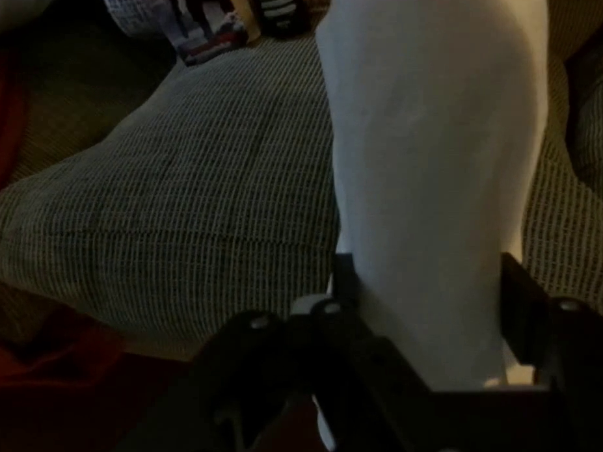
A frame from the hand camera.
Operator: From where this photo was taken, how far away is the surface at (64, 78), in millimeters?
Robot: Roughly 605 mm.
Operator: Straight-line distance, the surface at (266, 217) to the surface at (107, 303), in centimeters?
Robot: Around 16.5 cm, point to point.
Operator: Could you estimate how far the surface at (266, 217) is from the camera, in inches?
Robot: I'd say 14.8 in.
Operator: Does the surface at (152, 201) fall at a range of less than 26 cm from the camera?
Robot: No.
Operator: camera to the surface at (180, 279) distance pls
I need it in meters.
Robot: I'd estimate 0.392 m.
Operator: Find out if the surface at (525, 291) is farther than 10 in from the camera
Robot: No.
